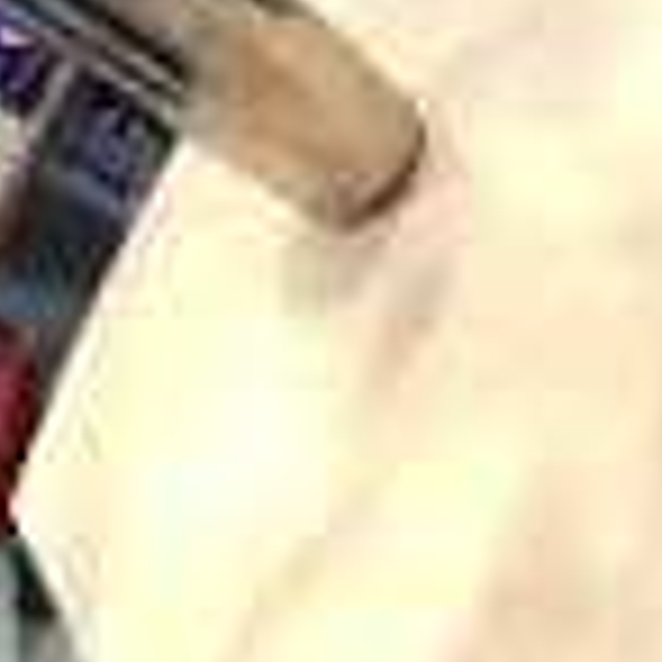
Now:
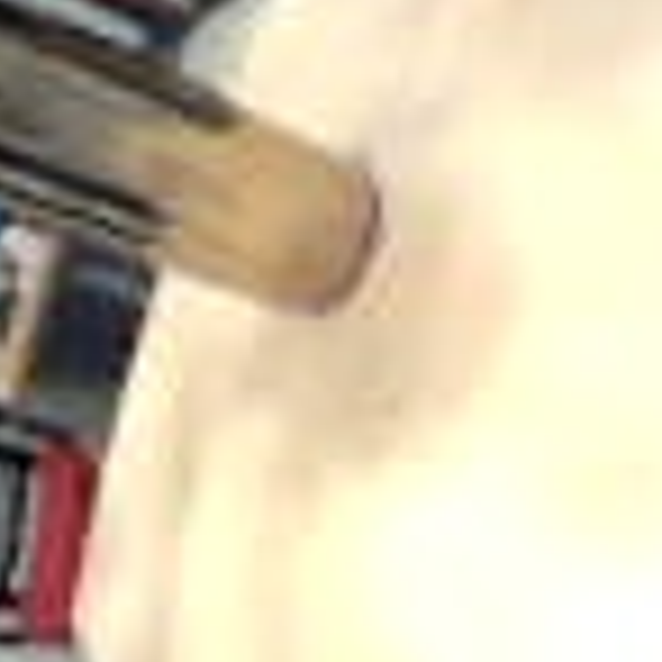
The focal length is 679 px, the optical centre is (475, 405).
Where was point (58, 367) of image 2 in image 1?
[8, 257]
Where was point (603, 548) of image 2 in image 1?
[610, 475]
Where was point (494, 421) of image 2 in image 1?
[519, 356]
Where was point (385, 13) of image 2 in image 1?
out of view
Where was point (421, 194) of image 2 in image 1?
[468, 144]
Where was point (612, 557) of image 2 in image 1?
[617, 483]
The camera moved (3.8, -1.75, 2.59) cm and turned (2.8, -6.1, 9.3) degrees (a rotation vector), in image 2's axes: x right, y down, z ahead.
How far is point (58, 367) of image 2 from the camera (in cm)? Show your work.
In image 1: (8, 257)
Lens distortion: too large to triangulate
Depth ≈ 238.9 cm
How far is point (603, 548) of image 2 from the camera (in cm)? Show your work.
In image 1: (610, 475)
Lens distortion: small
With the camera's turn undone = (610, 475) rotated by (-2.8, 6.1, -9.3) degrees = (700, 482)
Disparity in x = 700 - 603 = 97 px
Pixels from centre = 700 - 475 = 225 px
Depth = (focal length * move right - pixels from centre * move ahead) / disparity = (679 * 3.8 - 225 * 2.59) / 97 = (2580.2 - 582.75) / 97 = 1997.45 / 97 = 20.6 cm
